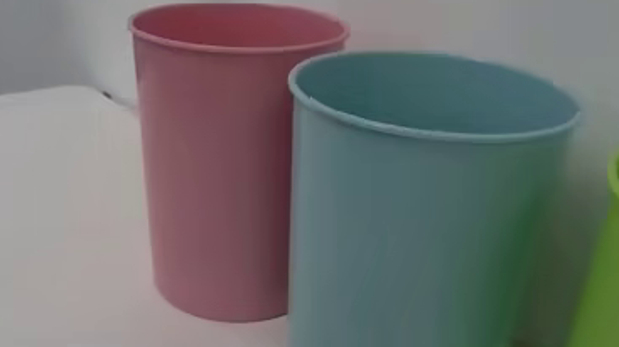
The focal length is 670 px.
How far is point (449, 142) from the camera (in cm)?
31.0
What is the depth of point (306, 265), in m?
0.394
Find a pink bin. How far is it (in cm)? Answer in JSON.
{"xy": [213, 101], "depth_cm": 44.5}
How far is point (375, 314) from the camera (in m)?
0.371
